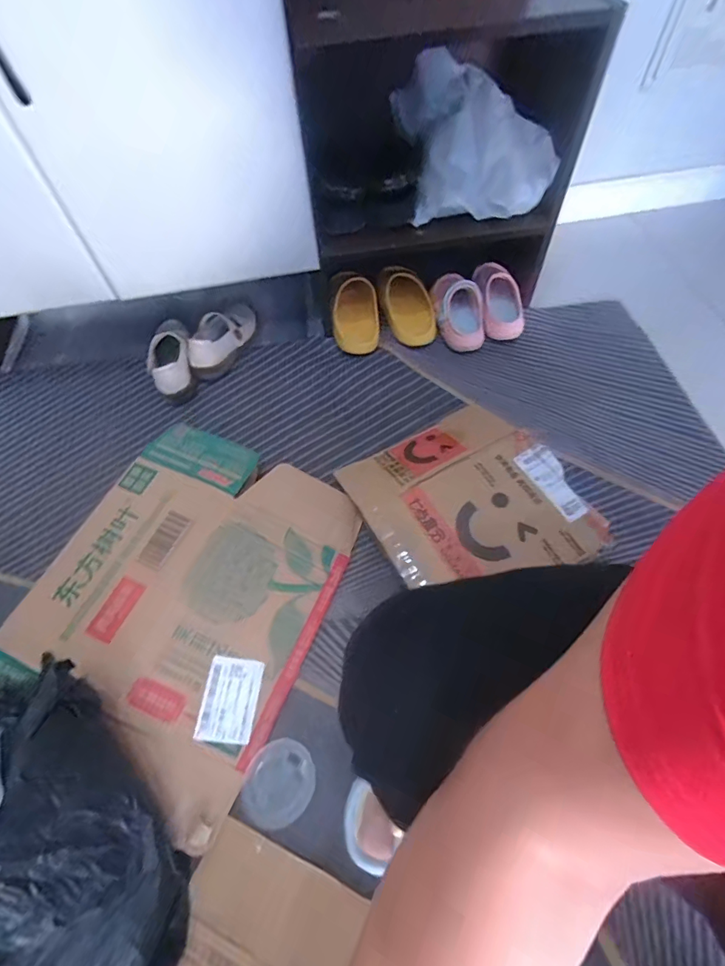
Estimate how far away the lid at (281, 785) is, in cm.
55.6
